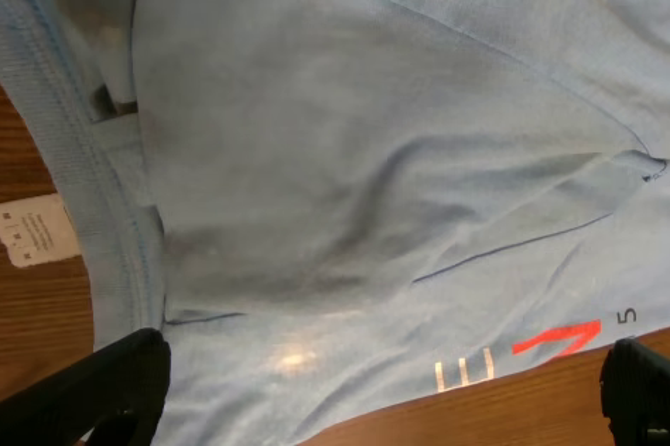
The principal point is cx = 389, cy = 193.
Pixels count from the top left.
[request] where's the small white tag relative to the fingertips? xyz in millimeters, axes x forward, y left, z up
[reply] (68, 129, 24)
